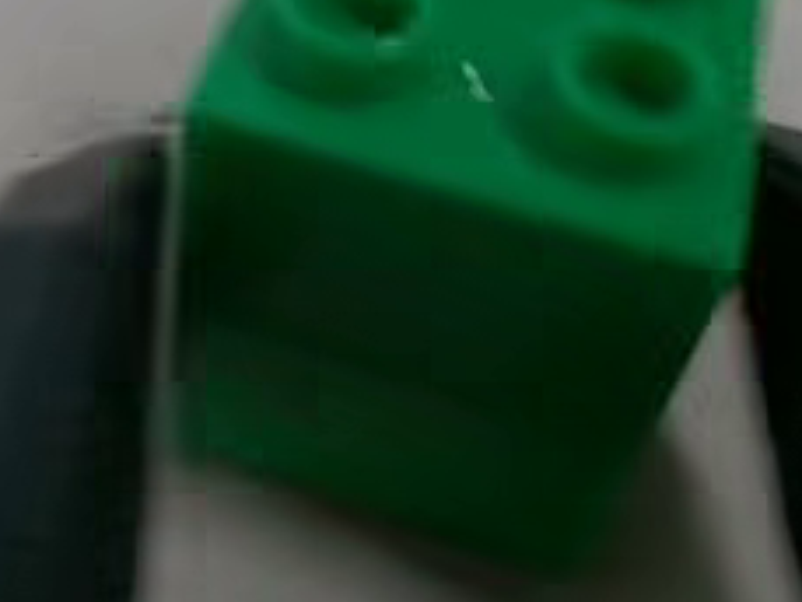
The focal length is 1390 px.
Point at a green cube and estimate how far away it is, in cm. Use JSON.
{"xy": [478, 120], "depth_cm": 8.4}
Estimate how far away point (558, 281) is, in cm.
8.2
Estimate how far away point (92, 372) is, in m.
0.072
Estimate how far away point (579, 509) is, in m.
0.094
